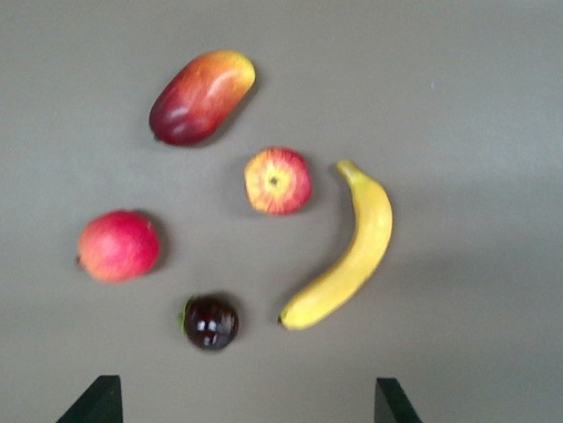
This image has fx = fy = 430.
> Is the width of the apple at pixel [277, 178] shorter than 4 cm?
No
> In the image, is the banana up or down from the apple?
Down
